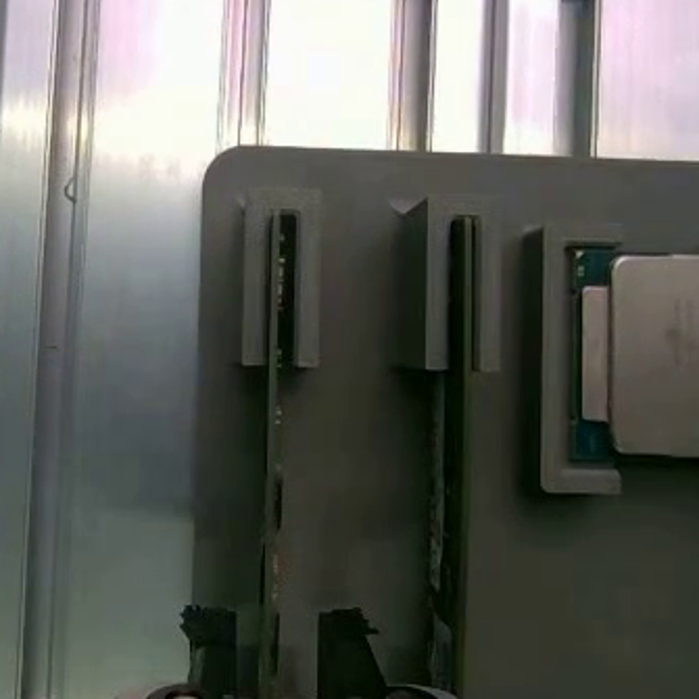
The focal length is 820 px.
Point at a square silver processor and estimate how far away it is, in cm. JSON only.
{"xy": [695, 320], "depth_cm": 17.2}
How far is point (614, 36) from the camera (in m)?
0.20
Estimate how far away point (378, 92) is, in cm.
19.4
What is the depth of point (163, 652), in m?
0.18
